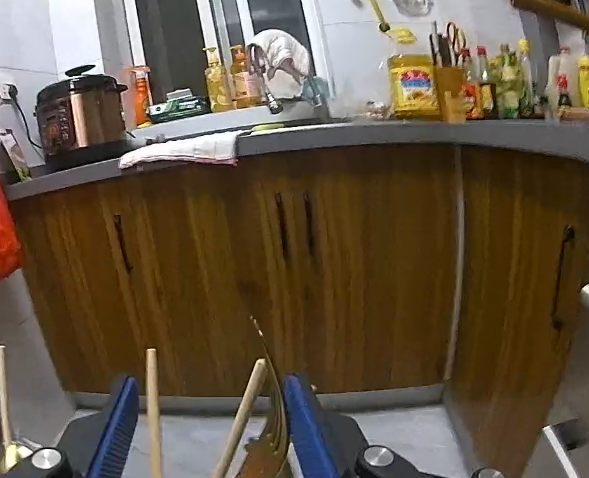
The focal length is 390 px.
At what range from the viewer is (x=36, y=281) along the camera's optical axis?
960 millimetres

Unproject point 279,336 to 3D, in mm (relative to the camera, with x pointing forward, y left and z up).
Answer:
(995, 36, -252)

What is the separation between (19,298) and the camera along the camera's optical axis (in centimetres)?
92.5

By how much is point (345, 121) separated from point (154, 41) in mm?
890

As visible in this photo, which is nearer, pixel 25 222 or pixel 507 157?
pixel 507 157

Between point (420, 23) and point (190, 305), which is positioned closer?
point (190, 305)

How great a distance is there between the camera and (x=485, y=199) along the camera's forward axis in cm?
74.8

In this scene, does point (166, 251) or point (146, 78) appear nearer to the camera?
point (166, 251)

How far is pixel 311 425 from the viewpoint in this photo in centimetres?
8.9

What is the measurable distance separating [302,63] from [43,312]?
44.66 inches

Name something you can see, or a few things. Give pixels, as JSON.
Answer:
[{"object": "gold fork", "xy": [269, 445]}]

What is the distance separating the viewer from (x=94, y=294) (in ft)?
3.175

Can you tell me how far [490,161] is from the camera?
0.703 metres

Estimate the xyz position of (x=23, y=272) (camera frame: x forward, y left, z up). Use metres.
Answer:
(0.953, 0.791, -0.082)

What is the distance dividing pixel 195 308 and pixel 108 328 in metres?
0.278

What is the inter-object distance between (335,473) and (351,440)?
13 mm

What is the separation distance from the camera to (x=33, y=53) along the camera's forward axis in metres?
1.056

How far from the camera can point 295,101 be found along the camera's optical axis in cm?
126.7
